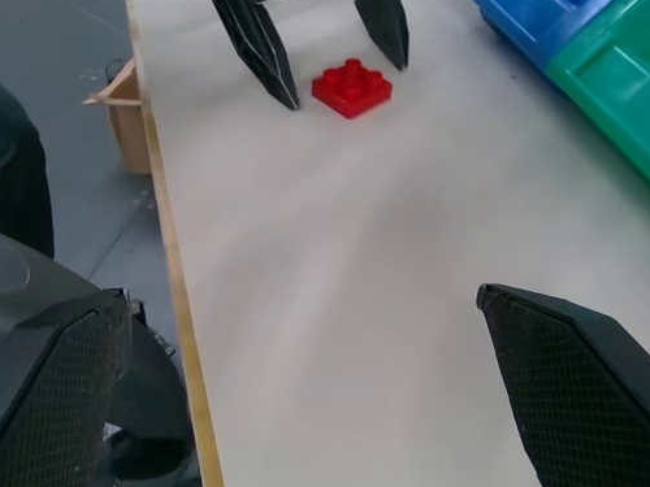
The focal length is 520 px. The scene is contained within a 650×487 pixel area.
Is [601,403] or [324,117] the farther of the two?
[324,117]

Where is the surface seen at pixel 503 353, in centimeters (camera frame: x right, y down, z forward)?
(3.3, 2.0, 9.7)

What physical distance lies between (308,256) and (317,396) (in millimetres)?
62

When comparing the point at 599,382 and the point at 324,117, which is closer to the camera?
the point at 599,382

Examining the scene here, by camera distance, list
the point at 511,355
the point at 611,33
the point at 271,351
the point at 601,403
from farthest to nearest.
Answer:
the point at 611,33, the point at 271,351, the point at 511,355, the point at 601,403

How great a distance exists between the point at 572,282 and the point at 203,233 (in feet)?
0.494

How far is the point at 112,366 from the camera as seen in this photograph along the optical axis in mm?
88

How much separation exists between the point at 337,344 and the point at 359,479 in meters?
0.048

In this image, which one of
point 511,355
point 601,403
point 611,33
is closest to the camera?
point 601,403

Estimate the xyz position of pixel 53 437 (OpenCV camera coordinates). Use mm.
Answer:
(-36, 26, 64)

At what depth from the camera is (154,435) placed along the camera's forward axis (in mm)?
539

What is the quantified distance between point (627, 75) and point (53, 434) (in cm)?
24.9

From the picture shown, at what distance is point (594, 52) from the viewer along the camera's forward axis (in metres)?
0.239

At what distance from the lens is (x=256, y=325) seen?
194mm

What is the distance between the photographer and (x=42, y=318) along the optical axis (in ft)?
0.246

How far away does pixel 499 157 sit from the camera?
0.254m

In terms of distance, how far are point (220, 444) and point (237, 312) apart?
51mm

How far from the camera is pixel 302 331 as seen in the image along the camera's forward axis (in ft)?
0.630

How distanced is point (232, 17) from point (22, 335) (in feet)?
0.745

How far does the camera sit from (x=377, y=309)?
0.199 meters

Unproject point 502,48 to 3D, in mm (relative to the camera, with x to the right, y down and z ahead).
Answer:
(104, -115, 315)

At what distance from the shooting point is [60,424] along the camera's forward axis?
0.219 ft

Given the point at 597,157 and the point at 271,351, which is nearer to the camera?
the point at 271,351
